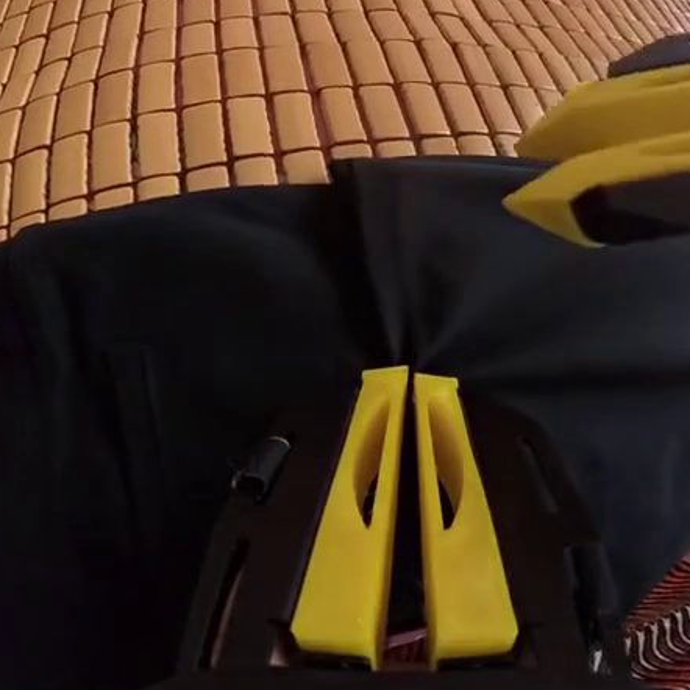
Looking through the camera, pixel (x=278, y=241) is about 17.4cm away.
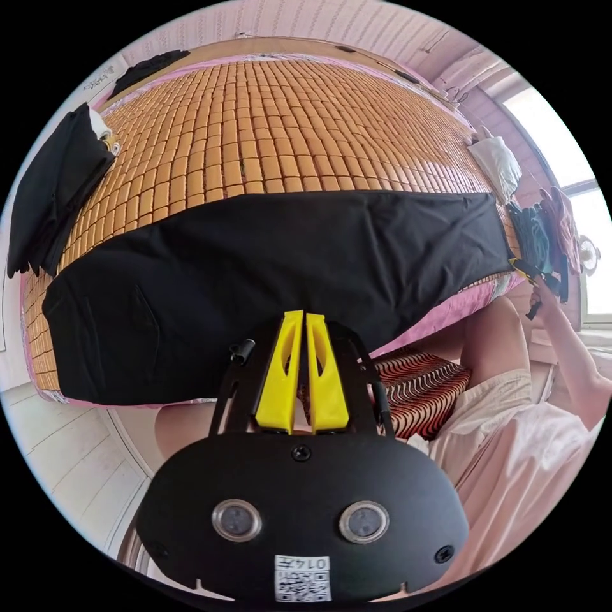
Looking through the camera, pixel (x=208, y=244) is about 14.6cm away.
